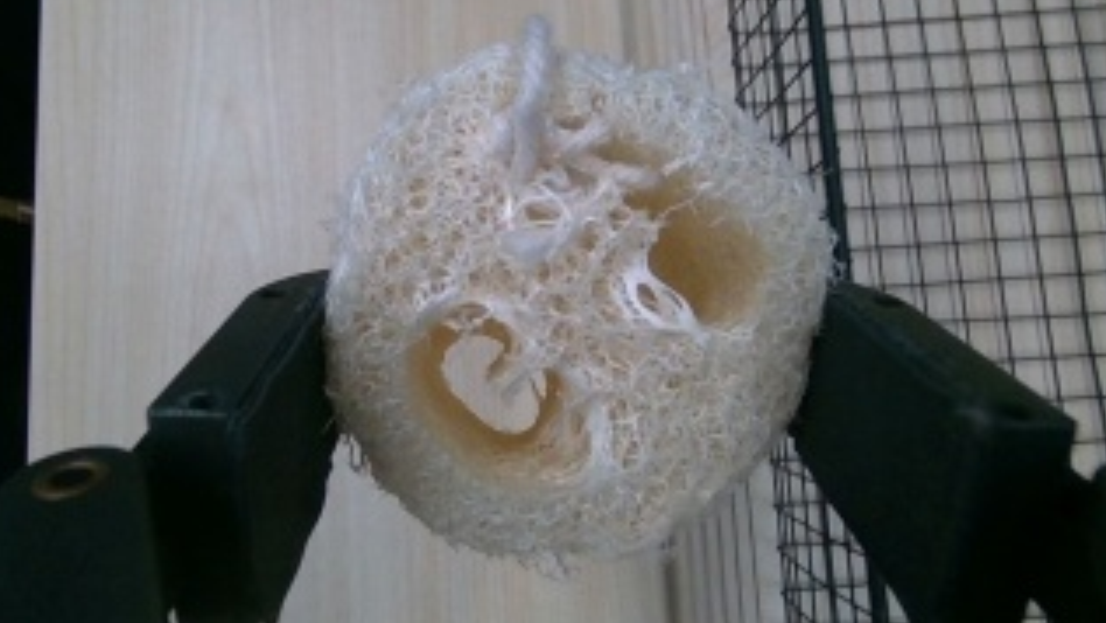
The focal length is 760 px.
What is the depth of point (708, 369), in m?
0.08
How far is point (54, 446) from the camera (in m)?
0.25
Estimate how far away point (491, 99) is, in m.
0.08
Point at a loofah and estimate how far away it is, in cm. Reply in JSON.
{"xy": [582, 260], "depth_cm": 8.3}
